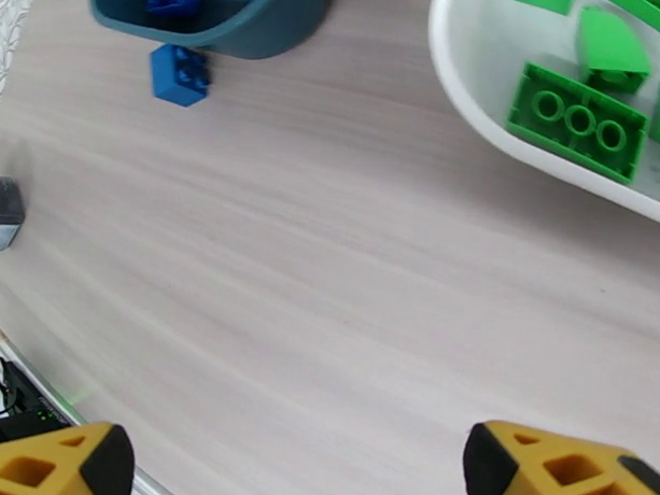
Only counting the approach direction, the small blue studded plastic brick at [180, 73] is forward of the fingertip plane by 206 mm.
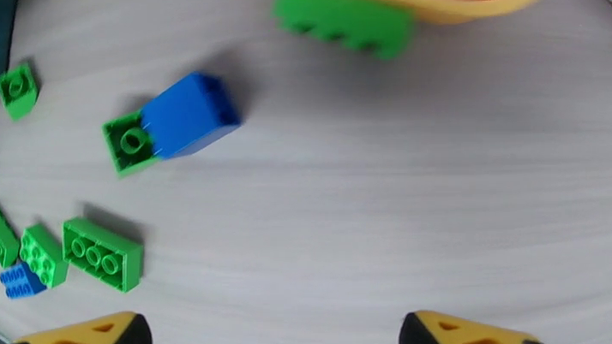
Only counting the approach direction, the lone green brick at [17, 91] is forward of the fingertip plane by 174 mm.
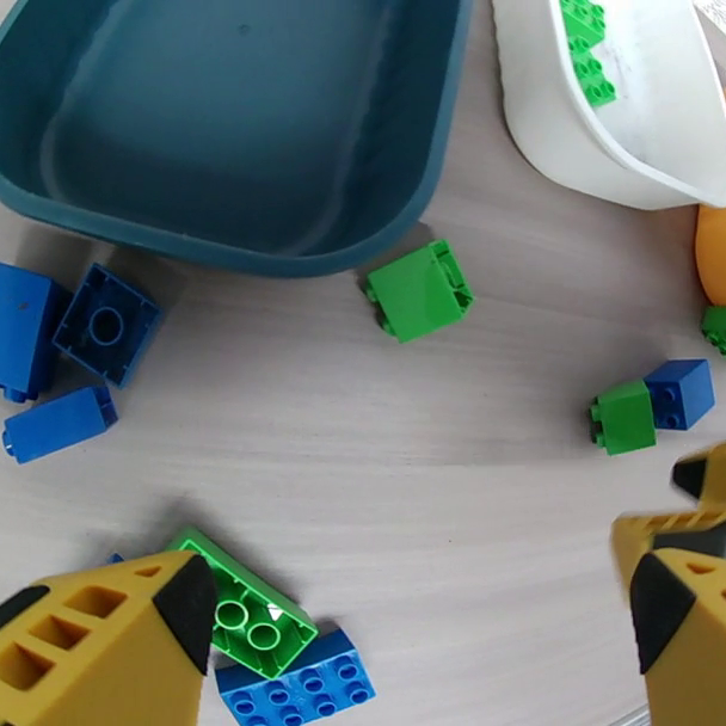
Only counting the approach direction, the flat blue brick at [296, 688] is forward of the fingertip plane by 28 mm.
